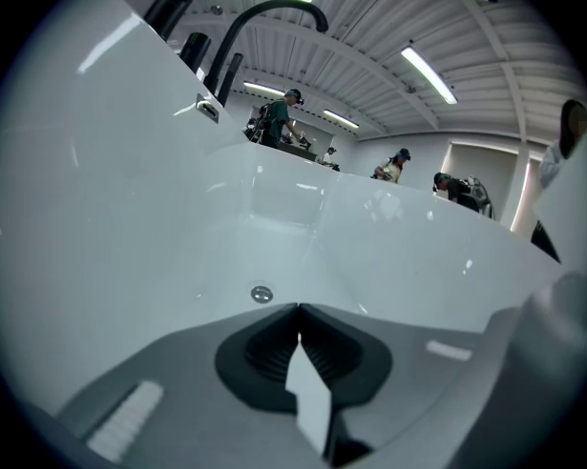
[request] Checking: how far is the small round metal fitting near <261, 295> from my camera right now?
[reply] 41.3cm
[request] Distance of the spot at <314, 129> from camera < 200cm? Reply YES or NO.
[reply] NO
[request] Distance of the spot at <233, 145> from the lens?
[reply] 44.6cm
[request] Distance of the spot at <293, 294> from the lens?
[reply] 45.4cm
[request] Tell me if the spot at <423, 246> is farther away than the spot at <398, 226>. Reply YES or NO.
[reply] NO
[request] What's the depth to the spot at <408, 119>?
[reply] 249.3cm
